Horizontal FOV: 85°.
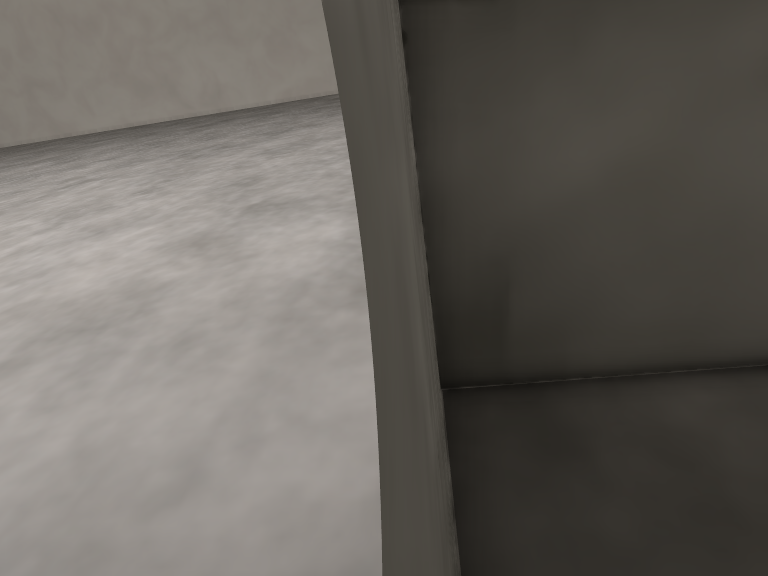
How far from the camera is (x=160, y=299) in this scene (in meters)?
0.837

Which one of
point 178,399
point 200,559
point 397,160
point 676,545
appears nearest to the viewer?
point 397,160

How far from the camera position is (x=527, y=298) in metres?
0.439

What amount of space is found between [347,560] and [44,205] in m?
2.123

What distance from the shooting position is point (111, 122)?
5097mm

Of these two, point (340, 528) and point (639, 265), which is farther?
point (639, 265)

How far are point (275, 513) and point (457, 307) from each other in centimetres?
27.0

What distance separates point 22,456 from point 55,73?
6.109 m

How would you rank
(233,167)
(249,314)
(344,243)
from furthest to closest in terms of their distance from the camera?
(233,167), (344,243), (249,314)

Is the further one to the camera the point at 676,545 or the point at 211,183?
the point at 211,183

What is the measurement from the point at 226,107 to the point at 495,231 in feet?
17.618

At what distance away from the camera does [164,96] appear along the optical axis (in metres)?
4.921

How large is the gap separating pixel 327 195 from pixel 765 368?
1094 mm

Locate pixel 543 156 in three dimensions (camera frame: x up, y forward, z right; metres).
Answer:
(0.115, 0.367, 0.140)

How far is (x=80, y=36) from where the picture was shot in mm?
4650

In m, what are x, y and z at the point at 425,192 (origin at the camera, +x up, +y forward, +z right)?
(0.088, 0.388, 0.038)

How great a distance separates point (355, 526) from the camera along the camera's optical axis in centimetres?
37.6

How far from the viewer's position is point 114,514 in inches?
16.67

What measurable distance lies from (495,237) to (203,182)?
1623 mm

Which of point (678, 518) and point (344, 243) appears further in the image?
point (344, 243)

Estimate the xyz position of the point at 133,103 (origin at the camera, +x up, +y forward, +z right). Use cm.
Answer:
(218.9, 497.6, -297.3)

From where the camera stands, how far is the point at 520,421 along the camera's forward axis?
449 mm

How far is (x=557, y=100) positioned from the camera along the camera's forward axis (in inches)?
13.55
